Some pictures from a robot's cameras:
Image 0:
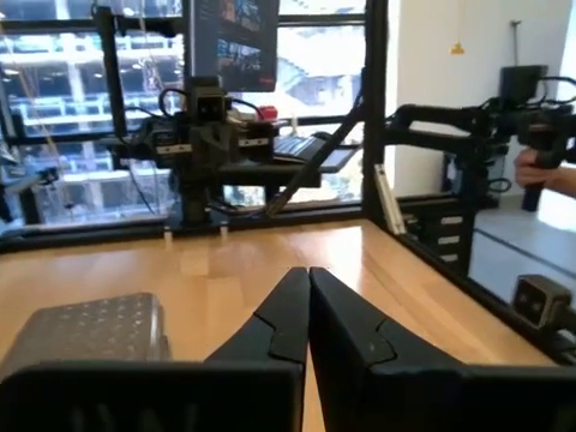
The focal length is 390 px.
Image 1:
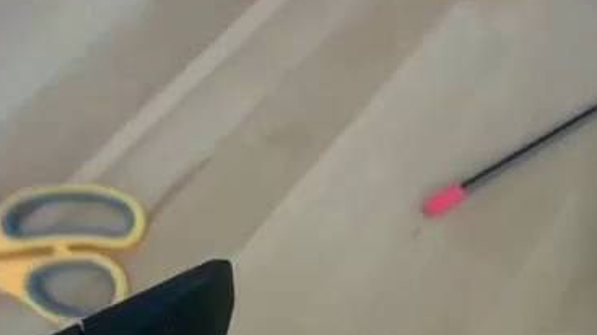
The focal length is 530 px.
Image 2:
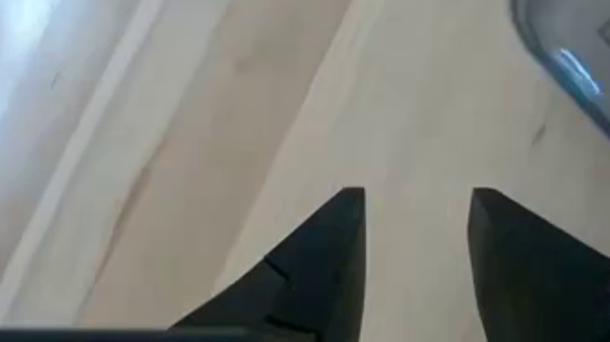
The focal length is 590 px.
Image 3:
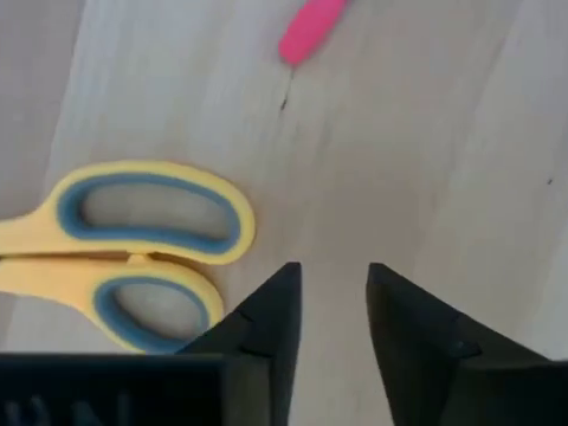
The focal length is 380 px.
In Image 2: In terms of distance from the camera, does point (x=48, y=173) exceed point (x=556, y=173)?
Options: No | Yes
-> Yes
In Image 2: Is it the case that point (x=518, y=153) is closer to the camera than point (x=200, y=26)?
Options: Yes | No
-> Yes
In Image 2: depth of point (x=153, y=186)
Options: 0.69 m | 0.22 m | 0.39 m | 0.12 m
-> 0.22 m
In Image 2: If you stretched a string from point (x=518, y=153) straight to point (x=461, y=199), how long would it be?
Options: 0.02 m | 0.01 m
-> 0.02 m
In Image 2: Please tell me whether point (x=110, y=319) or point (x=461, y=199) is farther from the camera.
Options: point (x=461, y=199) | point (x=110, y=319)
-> point (x=110, y=319)
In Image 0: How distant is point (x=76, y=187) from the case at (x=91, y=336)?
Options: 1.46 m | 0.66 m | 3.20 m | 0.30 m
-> 3.20 m
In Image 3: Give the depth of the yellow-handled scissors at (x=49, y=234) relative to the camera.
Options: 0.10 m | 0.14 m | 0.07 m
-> 0.14 m
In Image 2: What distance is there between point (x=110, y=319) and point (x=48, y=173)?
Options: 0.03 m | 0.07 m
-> 0.07 m
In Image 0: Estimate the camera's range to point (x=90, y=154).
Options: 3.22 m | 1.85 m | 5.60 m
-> 3.22 m
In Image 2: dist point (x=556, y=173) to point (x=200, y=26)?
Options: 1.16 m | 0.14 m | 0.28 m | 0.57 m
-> 0.14 m
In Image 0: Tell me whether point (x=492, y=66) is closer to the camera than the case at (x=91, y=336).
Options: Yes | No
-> No
